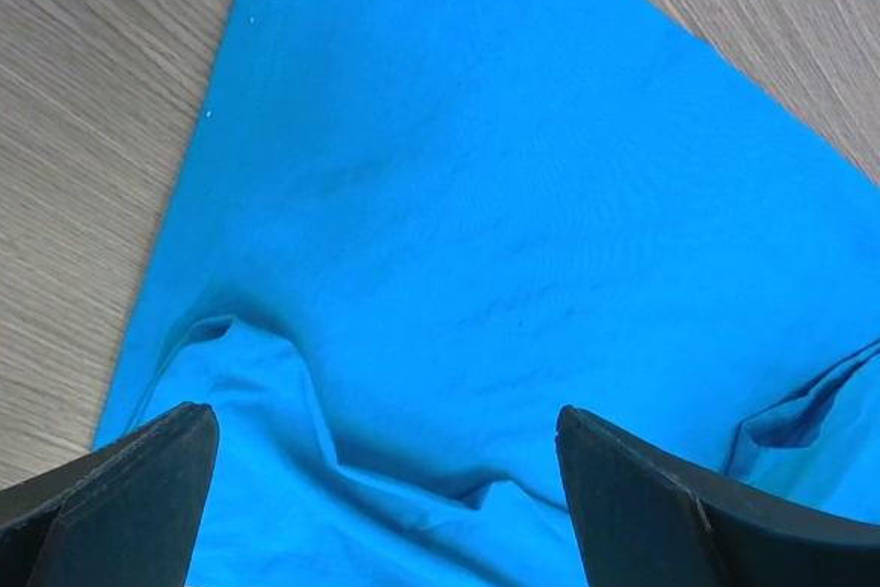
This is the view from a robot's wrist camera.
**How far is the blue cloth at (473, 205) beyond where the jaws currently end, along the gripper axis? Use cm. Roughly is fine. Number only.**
13

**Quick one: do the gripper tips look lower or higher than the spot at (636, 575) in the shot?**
higher

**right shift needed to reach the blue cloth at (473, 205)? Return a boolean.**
true

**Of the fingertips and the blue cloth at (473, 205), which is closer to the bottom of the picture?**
the fingertips

